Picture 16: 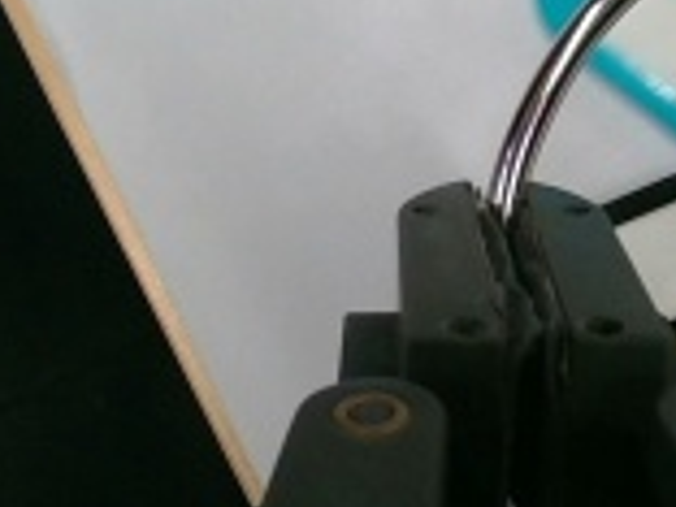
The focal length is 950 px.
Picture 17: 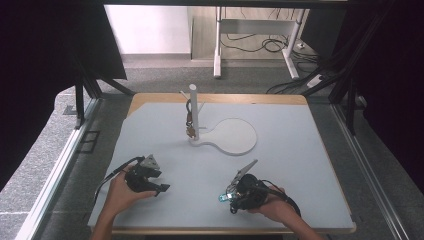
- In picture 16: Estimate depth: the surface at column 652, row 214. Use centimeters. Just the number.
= 12.6
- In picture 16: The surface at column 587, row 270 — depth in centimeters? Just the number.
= 8.8
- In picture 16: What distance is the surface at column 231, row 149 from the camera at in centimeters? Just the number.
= 15.5
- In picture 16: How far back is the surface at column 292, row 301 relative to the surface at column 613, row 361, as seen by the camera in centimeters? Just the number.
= 7.3
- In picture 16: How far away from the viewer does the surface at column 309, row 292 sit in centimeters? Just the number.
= 14.9
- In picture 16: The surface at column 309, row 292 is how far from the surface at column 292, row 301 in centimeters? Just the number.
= 0.3
